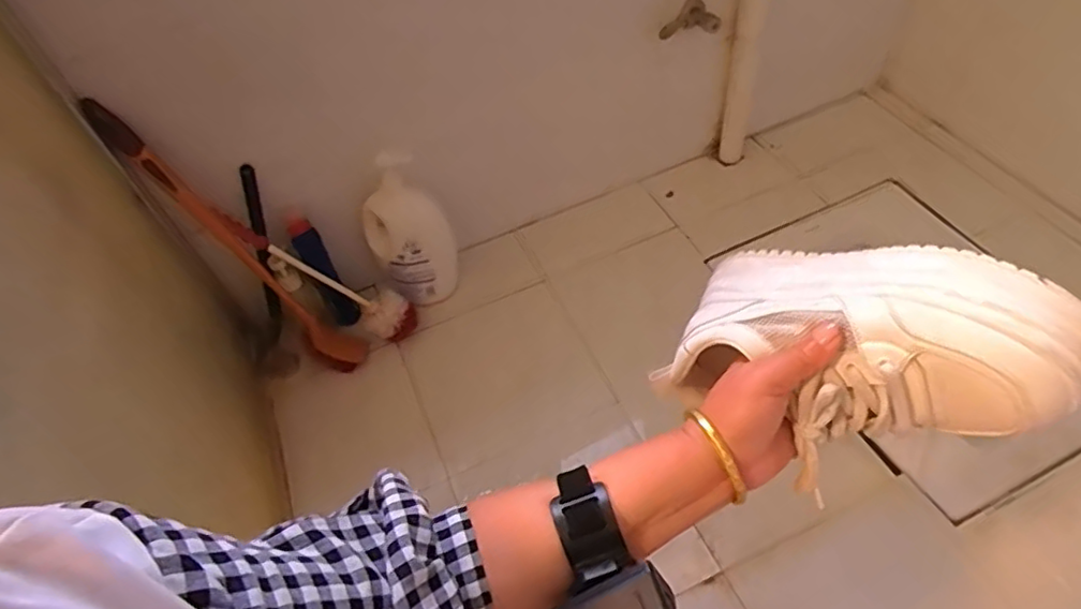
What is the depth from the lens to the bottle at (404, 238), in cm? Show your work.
Edges: (375, 158), (450, 296)
Real span parallel to the image plane ≈ 27.9 cm
Span in pixels = sqrt((450 - 375)^2 + (296 - 158)^2) = 157 px
Focal length ≈ 640 px
Distance from the camera = focal length * real span / span in pixels = 640 * 27.9 / 157 = 113.7 cm
